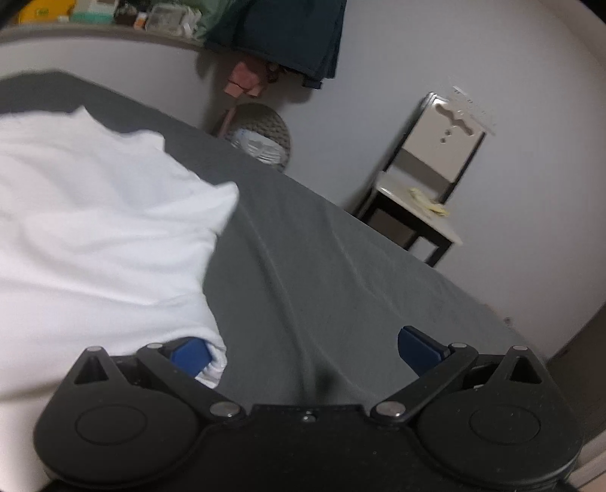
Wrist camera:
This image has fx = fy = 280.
Using depth, how far is the spot at pixel (361, 353) from the spot at pixel (513, 81)? approximately 170.7 cm
How big is the depth gap between the spot at pixel (511, 275) and the spot at pixel (430, 202)? approximately 30.5 cm
How far back from the lens is the spot at pixel (457, 203)? approximately 140.4 cm
the depth at the spot at pixel (361, 353)? approximately 20.7 cm
What is the depth value of the spot at pixel (264, 33)? approximately 88.2 cm
Camera-to-spot at pixel (470, 234) range? approximately 145.7 cm
How far away from the viewer does the spot at pixel (513, 81) sit? approximately 99.1 cm
If I drew a straight line from the spot at pixel (470, 234) to the spot at pixel (264, 33), how long would it be? approximately 149.6 cm
